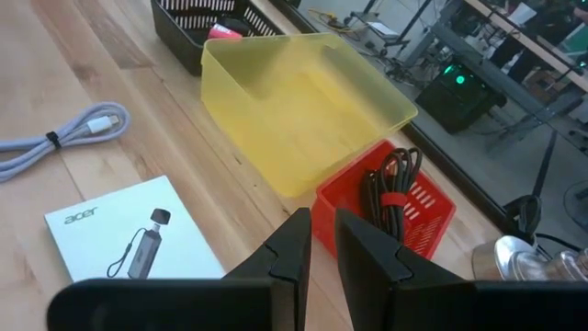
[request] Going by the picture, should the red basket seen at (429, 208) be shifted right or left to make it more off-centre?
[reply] Right
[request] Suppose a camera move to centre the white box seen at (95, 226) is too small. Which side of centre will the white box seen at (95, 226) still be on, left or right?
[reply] Left
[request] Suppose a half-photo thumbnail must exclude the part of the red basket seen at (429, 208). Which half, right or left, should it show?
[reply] Left
